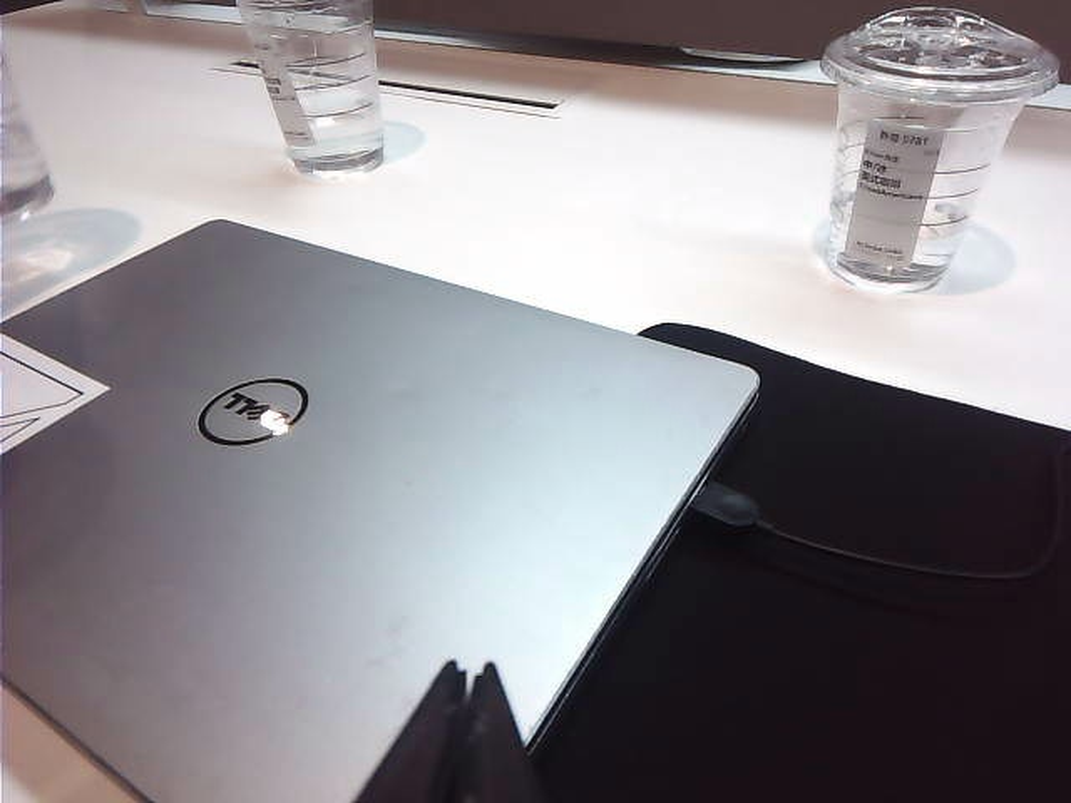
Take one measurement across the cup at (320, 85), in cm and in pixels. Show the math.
True span ≈ 7.3 cm
Endpoints: (268, 90), (378, 80)
Span in the image = √((378 - 268)² + (90 - 80)²) = 110 px
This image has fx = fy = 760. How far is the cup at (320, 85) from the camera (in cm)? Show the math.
Depth = focal length · true span / span in the image = 760 · 7.3 / 110 = 50.4 cm
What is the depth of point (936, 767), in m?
0.195
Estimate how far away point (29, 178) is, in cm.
39.2
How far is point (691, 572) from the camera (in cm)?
24.6
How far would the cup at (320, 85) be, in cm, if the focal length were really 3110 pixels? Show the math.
Depth = focal length · true span / span in the image = 3110 · 7.3 / 110 = 206.4 cm
